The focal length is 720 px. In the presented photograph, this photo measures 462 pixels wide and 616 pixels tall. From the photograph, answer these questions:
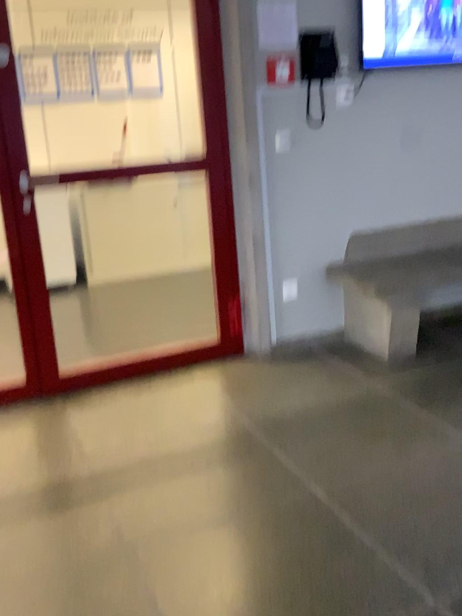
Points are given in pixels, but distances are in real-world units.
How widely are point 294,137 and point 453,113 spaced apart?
102cm

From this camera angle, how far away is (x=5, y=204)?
336cm

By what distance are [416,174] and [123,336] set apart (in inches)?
77.5

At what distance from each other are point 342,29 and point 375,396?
1881 millimetres

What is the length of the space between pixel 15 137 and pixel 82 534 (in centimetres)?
184

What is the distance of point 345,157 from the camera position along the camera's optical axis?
151 inches

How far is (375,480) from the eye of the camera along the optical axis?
2571 mm

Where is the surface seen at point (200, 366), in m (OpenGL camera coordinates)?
(-0.16, -0.30, -3.77)

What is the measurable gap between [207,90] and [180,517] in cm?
212

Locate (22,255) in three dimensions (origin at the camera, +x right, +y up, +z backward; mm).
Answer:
(-981, 250, -3415)

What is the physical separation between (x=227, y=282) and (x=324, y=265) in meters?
0.56

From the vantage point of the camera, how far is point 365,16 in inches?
142

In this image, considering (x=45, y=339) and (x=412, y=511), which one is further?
(x=45, y=339)

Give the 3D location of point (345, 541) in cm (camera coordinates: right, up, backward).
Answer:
(35, -72, -225)

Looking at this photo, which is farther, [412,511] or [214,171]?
[214,171]

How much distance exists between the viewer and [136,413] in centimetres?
327

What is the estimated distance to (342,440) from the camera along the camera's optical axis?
9.45 feet

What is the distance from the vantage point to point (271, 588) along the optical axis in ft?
6.80

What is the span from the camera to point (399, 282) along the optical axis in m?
3.56

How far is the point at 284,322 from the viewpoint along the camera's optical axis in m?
3.96
